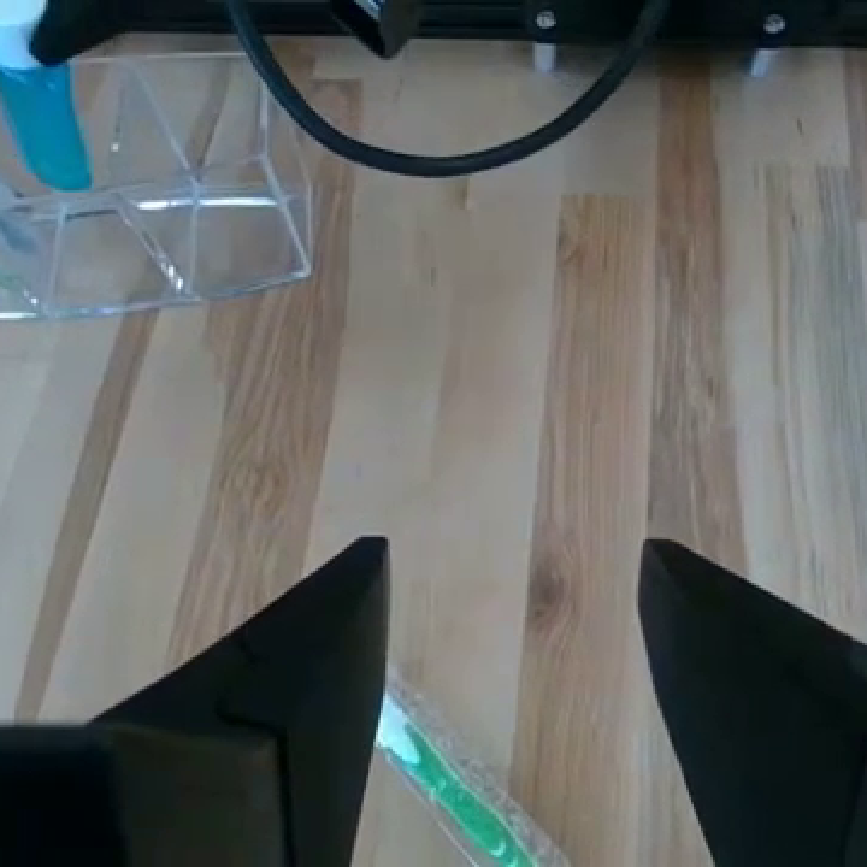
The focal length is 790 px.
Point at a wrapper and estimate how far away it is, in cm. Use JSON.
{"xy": [453, 783], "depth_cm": 26.3}
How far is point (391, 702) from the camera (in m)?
0.275
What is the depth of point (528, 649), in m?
0.286
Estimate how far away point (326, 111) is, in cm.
39.5
